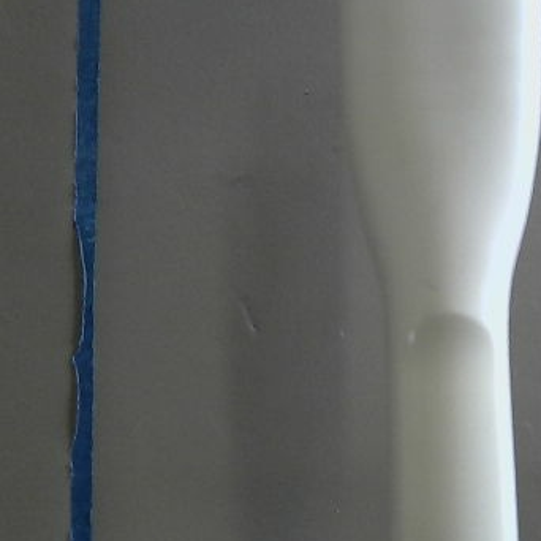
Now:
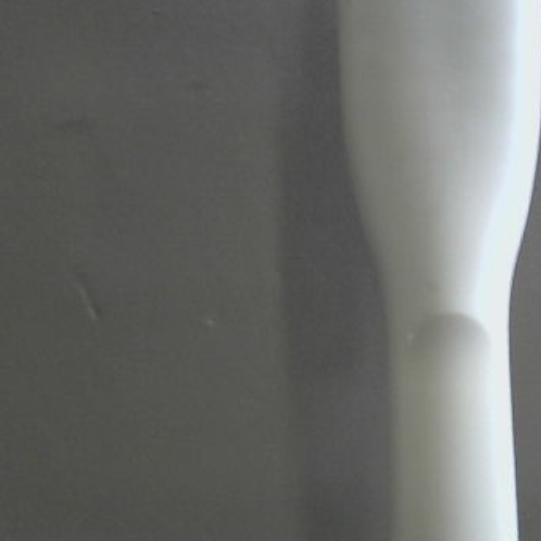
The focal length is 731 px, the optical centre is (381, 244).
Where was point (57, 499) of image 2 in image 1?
[219, 477]
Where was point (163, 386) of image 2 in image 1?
[304, 385]
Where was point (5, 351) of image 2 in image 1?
[182, 359]
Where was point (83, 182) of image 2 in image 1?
[246, 225]
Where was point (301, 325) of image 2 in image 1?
hidden
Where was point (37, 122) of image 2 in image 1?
[212, 179]
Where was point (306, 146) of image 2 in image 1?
hidden
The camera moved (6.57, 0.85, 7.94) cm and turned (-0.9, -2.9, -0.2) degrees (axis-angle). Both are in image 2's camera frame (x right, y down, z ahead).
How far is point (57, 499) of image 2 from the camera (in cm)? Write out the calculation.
In image 1: (219, 477)
Lens distortion: small
Corrected for the turn = (219, 477) rotated by (0.9, 2.9, 0.2) degrees = (257, 462)
Shift in x = 257 - 57 = 200 px
Pixels from centre = 257 - 381 = -124 px
Depth = (focal length * move right - pixels from centre * move ahead) / shift = (731 * 6.57 - (-124) * 7.94) / 200 = (4802.67 - (-984.56)) / 200 = 5787.23 / 200 = 28.9 cm
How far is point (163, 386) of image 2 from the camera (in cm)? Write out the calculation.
In image 1: (304, 385)
Lens distortion: small
Corrected for the turn = (304, 385) rotated by (0.9, 2.9, 0.2) degrees = (341, 372)
Shift in x = 341 - 163 = 178 px
Pixels from centre = 341 - 381 = -40 px
Depth = (focal length * move right - pixels from centre * move ahead) / shift = (731 * 6.57 - (-40) * 7.94) / 178 = (4802.67 - (-317.6)) / 178 = 5120.27 / 178 = 28.8 cm
